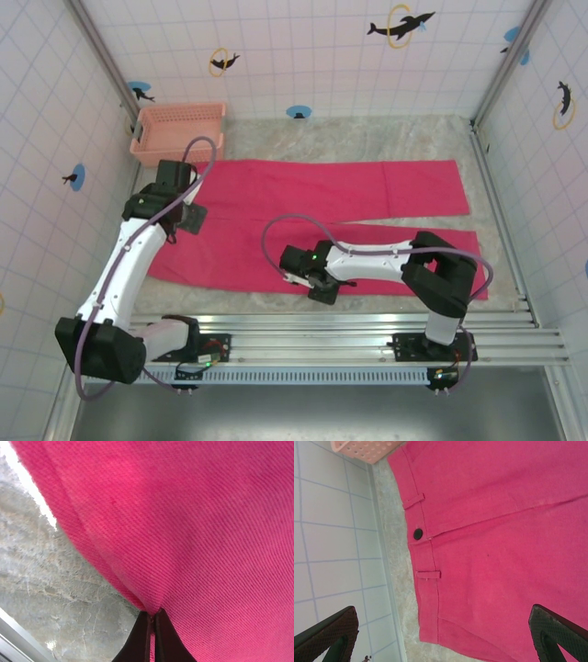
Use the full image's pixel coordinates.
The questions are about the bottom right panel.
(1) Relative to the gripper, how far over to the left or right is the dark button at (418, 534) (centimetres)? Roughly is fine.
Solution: Left: 5 cm.
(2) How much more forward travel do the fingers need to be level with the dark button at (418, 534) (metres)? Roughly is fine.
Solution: ~0.25 m.
